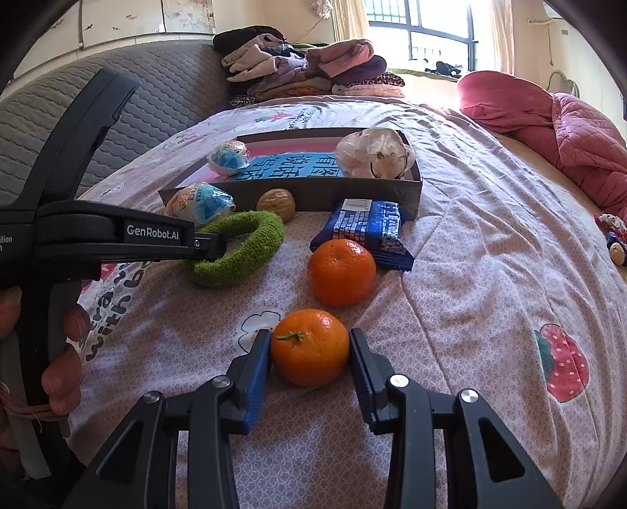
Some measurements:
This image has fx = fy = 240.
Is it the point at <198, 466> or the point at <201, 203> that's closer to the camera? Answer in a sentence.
I'd say the point at <198, 466>.

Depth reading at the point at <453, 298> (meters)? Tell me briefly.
0.132 m from the camera.

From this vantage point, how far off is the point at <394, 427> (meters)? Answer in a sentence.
It's about 0.064 m away.

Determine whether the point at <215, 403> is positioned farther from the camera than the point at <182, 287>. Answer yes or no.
No.

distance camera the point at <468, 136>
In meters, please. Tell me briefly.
Close to 0.403 m.

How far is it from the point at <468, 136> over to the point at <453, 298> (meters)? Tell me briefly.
Around 0.513 m, point to point.

